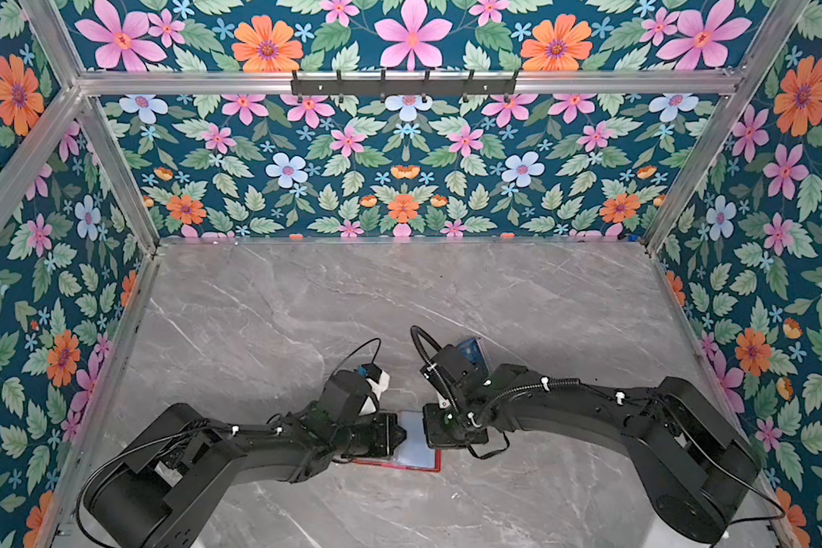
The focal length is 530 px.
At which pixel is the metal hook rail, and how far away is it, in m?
(383, 88), 0.944 m
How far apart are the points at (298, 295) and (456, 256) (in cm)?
36.7
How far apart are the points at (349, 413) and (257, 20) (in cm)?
65.5
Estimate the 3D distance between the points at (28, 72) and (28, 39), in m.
0.058
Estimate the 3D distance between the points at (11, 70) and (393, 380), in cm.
81.0
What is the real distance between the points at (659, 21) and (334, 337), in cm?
80.2
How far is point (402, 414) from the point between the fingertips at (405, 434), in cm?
4.3
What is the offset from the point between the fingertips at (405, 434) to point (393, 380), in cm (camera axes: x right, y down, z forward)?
-1.8, -7.7, 10.0
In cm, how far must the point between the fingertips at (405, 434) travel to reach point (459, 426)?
15.6
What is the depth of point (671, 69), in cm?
94.5
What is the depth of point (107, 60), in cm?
93.2
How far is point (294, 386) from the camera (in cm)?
99.4
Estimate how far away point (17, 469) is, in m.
0.842
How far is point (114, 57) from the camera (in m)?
0.929
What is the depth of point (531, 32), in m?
0.894
